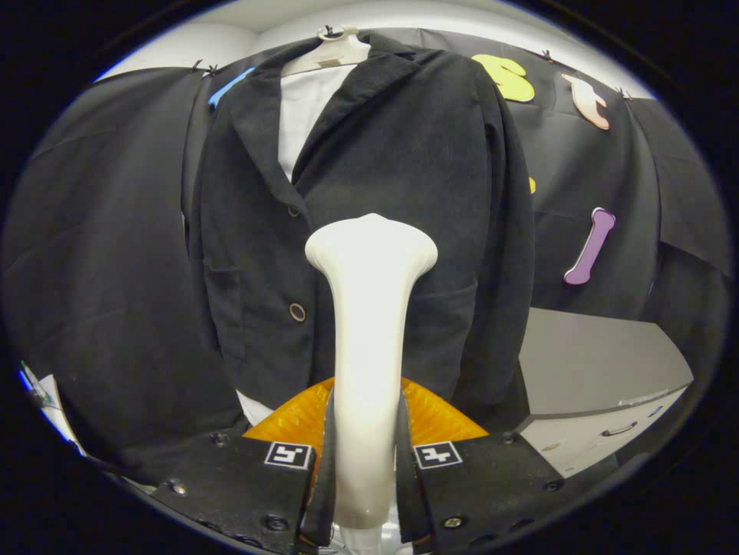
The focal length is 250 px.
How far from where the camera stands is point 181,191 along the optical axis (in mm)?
661

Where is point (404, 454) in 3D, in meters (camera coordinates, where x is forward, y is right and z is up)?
(0.065, 0.012, -0.071)

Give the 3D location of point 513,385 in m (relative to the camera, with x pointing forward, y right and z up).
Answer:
(0.259, 0.193, -0.164)

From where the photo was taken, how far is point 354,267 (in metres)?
0.14

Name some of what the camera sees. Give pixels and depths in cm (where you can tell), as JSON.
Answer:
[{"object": "hanger", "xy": [332, 48]}, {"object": "white shirt", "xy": [301, 116], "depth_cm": 21.5}, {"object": "grey cabinet", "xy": [602, 370]}, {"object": "dark jacket", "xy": [363, 200], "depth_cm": 21.8}, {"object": "button", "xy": [298, 311], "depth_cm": 26.6}, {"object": "garment steamer", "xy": [368, 339], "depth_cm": 12.2}]

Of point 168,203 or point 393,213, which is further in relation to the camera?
point 168,203

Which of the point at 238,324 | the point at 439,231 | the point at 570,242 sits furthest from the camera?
the point at 570,242

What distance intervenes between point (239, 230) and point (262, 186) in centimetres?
7.0

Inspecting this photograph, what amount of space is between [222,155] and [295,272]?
0.686ft

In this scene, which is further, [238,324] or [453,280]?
[238,324]

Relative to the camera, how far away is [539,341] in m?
0.32

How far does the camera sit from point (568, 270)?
1.937 feet

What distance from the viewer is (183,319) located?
76.8 centimetres

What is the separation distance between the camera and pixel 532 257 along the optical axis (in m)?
0.22

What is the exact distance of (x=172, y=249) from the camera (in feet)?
2.25

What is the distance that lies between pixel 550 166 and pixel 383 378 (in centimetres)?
75.3

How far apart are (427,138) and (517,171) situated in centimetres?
10.6

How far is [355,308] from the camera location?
0.13 m
